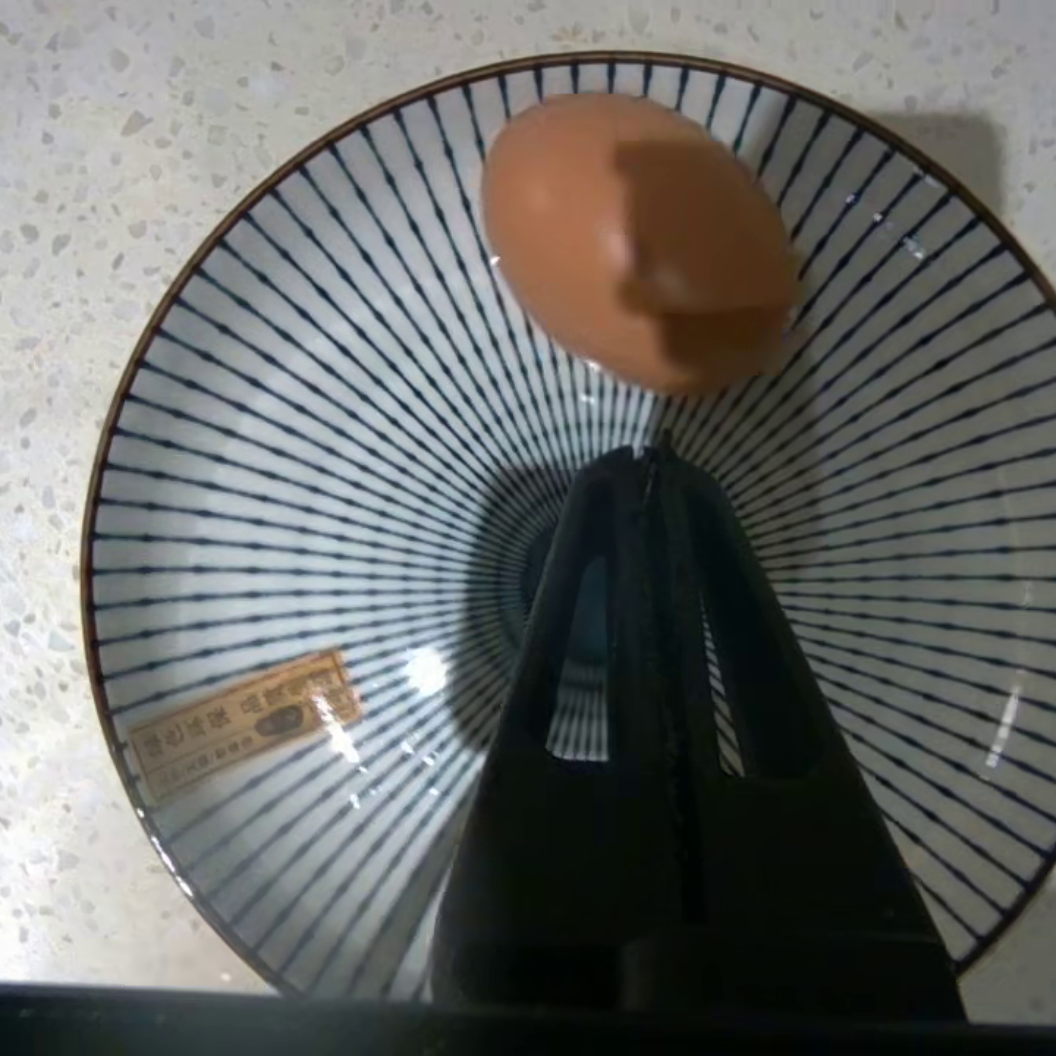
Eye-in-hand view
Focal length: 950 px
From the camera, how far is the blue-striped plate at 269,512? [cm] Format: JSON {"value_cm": 18.1}
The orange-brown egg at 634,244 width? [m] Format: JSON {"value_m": 0.041}
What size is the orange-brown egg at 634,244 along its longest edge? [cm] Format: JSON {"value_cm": 5.8}
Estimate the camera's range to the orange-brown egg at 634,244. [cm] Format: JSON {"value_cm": 15.0}
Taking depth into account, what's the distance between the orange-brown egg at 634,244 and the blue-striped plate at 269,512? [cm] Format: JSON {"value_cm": 8.5}
